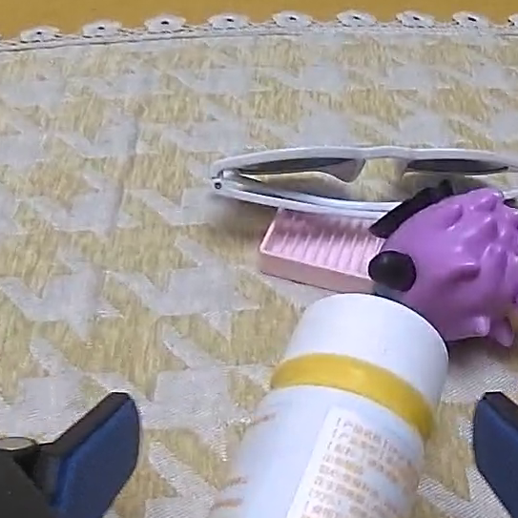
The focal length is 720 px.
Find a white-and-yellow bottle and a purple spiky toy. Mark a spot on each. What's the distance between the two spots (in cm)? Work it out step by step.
White-and-yellow bottle: pixel (334, 459), depth ≈ 15.2 cm
Purple spiky toy: pixel (467, 266), depth ≈ 20.3 cm
Offset in the image plane ≈ 5.7 cm
Depth offset = 20.3 − 15.2 = 5.1 cm
Distance = √(offset in the image plane² + depth offset²) = √(5.7² + 5.1²) = 7.6 cm
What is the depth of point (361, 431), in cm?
15.8
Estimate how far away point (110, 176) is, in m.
0.284
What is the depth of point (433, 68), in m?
0.361
